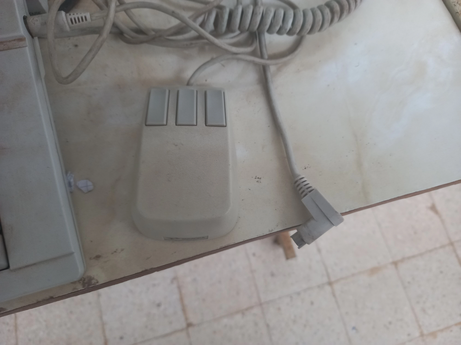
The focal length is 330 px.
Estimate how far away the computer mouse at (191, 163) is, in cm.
20.1
